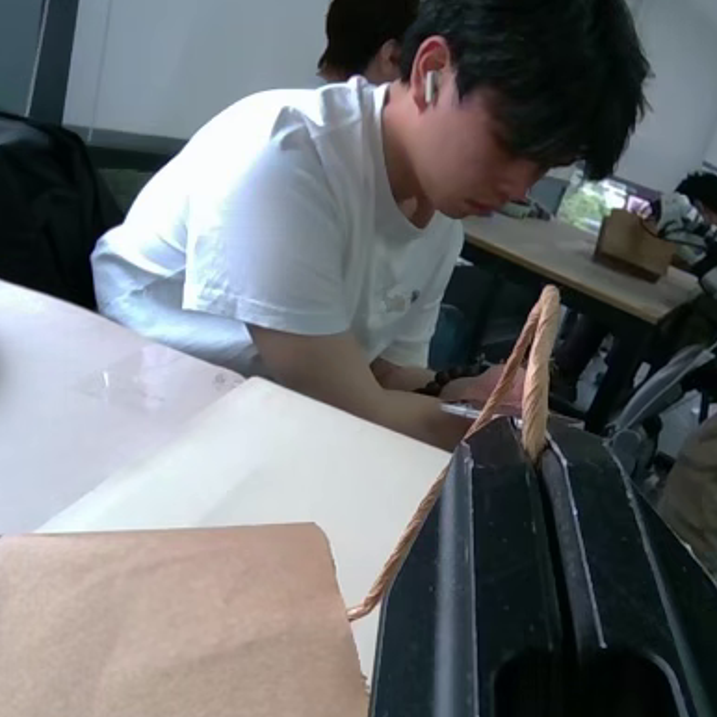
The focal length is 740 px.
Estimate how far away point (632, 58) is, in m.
0.66
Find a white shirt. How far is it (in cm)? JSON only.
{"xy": [272, 227], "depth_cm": 69.7}
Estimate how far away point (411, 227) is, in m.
0.87
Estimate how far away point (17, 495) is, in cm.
38.6
